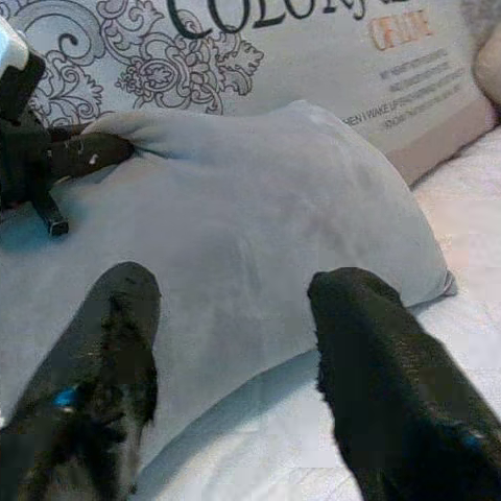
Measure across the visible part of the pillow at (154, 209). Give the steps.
Actual size ≈ 21.2 cm
Edges: (103, 118), (249, 378)
Size in the image = √((249 − 103)² + (378 − 118)²) = 298 px
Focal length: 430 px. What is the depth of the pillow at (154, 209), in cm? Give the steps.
Depth = focal length × actual size ÷ size in the image = 430 × 21.2 ÷ 298 = 30.6 cm
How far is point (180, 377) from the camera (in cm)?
25.9
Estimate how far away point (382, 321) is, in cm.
7.2
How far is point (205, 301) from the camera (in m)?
0.266
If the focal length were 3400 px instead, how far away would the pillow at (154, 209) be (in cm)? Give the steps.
Depth = focal length × actual size ÷ size in the image = 3400 × 21.2 ÷ 298 = 241.9 cm
